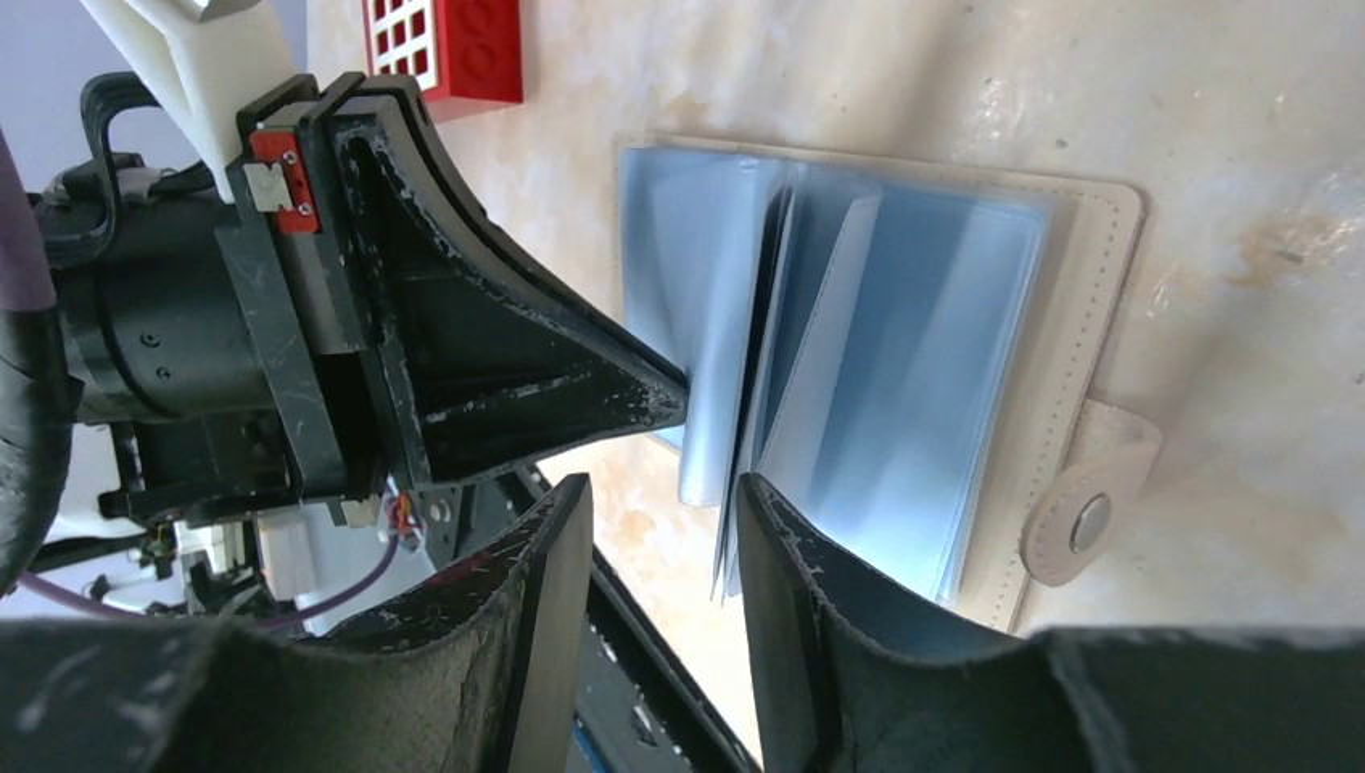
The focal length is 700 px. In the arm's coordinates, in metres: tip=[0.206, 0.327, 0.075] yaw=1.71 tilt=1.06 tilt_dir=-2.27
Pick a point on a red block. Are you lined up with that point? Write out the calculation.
Red block: at (448, 41)
Going straight down, the gripper lands at: (836, 445)
Offset right in the picture ≈ -0.163 m
Offset up in the picture ≈ 0.134 m
Picture right, in the arm's axes = (cos(yaw), sin(yaw)) = (cos(1.71), sin(1.71)) = (-0.139, 0.990)
Picture up, in the arm's axes = (-sin(yaw), cos(yaw)) = (-0.990, -0.139)
Move = offset right × picture right + offset up × picture up = -0.163 × (-0.139, 0.990) + 0.134 × (-0.990, -0.139) = (-0.110, -0.180) m
New position = tip + move = (0.206, 0.327) + (-0.110, -0.180) = (0.096, 0.147) m
Length of the move = √((-0.110)² + (-0.180)²) = 0.211 m
Lined up (within 0.02 m)? 0.211 ≥ 0.02, so no
